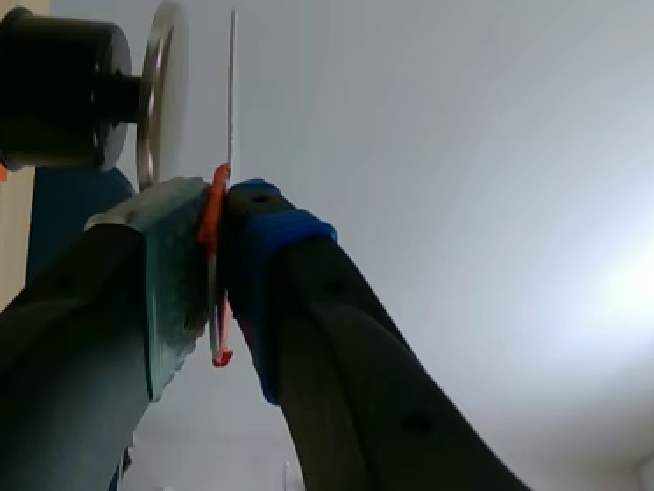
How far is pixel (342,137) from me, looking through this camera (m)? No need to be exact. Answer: 1.37
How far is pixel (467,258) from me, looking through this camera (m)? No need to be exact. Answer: 1.70
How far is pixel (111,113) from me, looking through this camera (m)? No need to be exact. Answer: 0.16
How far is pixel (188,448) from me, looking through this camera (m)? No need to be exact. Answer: 2.71
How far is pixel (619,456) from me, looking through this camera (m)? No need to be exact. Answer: 2.69
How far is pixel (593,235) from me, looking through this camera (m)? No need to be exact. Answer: 1.62
